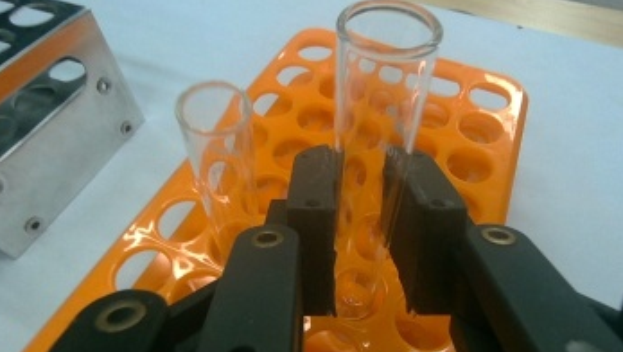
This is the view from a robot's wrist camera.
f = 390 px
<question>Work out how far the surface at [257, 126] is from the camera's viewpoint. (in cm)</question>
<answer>That's 17.2 centimeters.</answer>
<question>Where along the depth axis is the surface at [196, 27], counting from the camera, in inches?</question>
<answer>About 12.1 inches from the camera.</answer>
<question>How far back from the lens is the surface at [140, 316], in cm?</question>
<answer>Depth: 5.9 centimeters.</answer>
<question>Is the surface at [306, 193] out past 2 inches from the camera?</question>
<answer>yes</answer>
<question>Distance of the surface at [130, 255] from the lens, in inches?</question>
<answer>Roughly 5.3 inches.</answer>
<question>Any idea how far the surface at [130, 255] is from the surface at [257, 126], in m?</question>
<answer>I get 0.072 meters.</answer>
